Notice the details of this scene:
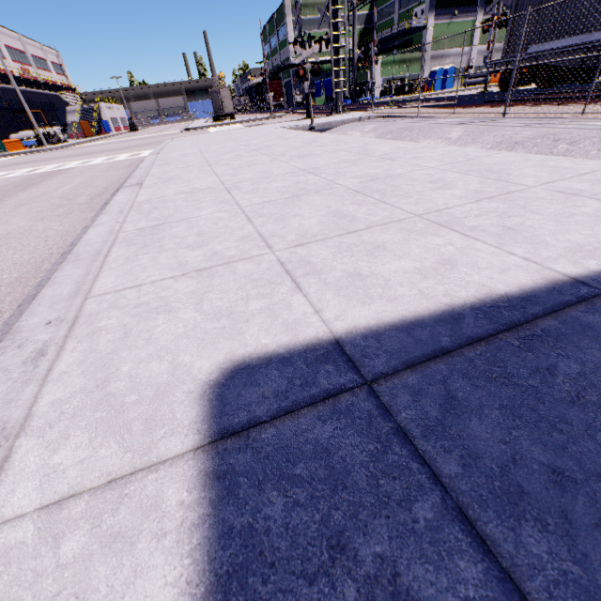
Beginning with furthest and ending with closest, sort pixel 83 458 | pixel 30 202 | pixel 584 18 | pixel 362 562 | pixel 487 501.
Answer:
pixel 584 18
pixel 30 202
pixel 83 458
pixel 487 501
pixel 362 562

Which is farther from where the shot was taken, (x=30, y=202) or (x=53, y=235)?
(x=30, y=202)

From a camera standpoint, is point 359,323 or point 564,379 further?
point 359,323

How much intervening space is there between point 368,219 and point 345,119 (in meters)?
13.9

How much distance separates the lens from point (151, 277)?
6.83 ft

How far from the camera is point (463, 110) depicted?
34.1ft

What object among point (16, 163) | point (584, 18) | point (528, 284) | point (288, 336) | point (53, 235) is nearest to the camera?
point (288, 336)

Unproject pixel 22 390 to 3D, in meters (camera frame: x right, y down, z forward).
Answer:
(-1.16, 0.38, 1.26)

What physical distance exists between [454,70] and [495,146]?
173ft

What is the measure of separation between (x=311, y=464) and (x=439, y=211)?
232 centimetres

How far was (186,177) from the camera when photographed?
5328 mm

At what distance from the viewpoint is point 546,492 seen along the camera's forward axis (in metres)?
0.76

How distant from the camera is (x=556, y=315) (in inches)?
51.2

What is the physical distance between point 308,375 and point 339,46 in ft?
64.3

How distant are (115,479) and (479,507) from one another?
1026 millimetres

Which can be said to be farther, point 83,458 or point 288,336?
point 288,336

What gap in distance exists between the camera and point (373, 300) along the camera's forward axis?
5.08 ft

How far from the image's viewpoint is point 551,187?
2.70m

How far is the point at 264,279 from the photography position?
187 cm

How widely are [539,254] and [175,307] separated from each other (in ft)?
6.97

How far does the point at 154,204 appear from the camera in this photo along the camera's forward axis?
391 centimetres

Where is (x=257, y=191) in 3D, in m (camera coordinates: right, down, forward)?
(-0.55, -1.41, 3.87)

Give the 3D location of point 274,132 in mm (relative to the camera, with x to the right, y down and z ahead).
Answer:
(-1004, -6515, 11680)
